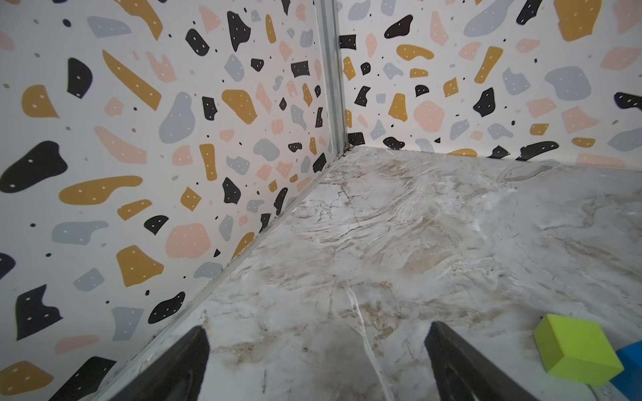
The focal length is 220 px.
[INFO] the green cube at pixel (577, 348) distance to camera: 15.5 centimeters
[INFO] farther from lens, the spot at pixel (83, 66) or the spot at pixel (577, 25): The spot at pixel (577, 25)
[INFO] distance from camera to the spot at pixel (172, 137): 28.6 centimeters
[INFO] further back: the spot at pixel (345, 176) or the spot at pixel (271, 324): The spot at pixel (345, 176)
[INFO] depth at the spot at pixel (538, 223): 28.0 centimeters
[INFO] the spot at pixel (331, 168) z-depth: 48.5 centimeters
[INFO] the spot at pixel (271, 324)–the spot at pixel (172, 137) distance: 24.6 centimeters
